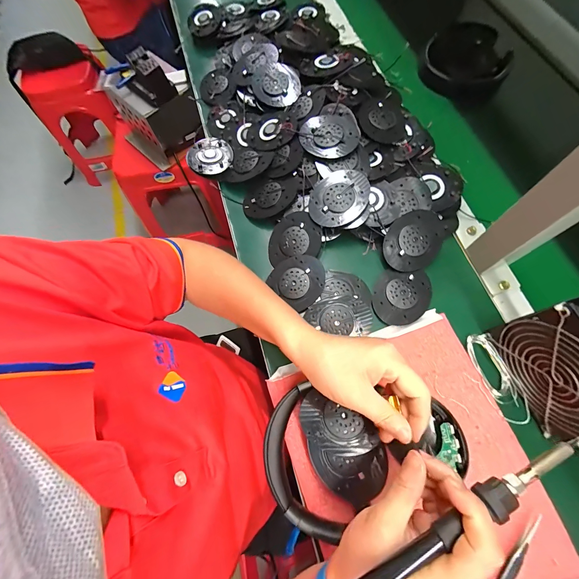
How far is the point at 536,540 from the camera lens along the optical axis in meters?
0.27

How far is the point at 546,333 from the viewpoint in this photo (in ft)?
0.86

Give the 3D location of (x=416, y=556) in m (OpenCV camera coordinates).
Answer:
(0.081, 0.171, 0.180)

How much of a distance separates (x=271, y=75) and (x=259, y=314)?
38.8 centimetres

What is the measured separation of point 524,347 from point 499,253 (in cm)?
11.0

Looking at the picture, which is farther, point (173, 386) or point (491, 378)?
point (491, 378)

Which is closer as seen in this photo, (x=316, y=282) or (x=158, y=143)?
(x=316, y=282)

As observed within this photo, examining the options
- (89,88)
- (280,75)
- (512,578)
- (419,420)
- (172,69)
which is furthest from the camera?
(89,88)

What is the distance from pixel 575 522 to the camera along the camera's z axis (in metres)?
0.29

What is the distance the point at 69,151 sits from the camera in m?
1.23

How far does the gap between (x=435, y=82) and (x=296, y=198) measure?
0.36m

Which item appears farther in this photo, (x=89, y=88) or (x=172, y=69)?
(x=89, y=88)

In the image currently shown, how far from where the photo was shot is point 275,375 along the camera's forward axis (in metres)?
0.34

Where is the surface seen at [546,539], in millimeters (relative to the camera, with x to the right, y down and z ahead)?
(245, 239, 269)

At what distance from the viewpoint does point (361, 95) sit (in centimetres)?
43.1

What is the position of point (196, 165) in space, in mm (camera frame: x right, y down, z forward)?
(-142, -190, 430)

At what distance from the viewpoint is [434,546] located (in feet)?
0.59

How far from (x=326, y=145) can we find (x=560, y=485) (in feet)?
1.58

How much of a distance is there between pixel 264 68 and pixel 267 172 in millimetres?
180

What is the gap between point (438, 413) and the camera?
304mm

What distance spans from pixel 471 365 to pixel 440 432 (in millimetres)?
85

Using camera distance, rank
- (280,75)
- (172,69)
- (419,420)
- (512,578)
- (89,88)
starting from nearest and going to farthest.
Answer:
(419,420), (512,578), (280,75), (172,69), (89,88)

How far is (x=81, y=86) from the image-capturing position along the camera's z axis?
1.01m
